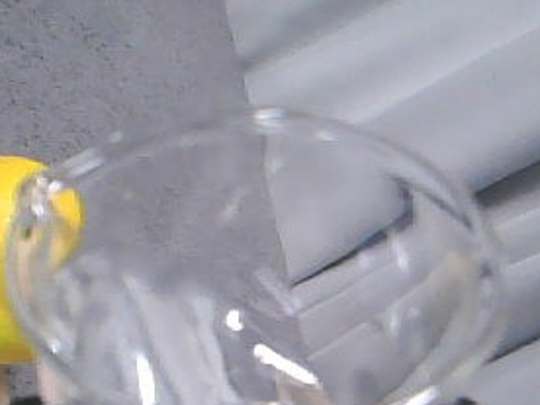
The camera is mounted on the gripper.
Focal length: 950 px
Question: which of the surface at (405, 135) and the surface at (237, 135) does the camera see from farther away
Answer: the surface at (405, 135)

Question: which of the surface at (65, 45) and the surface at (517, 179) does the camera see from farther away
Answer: the surface at (517, 179)

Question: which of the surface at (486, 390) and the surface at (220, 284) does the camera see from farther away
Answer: the surface at (486, 390)

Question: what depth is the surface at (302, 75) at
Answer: approx. 30.0 in

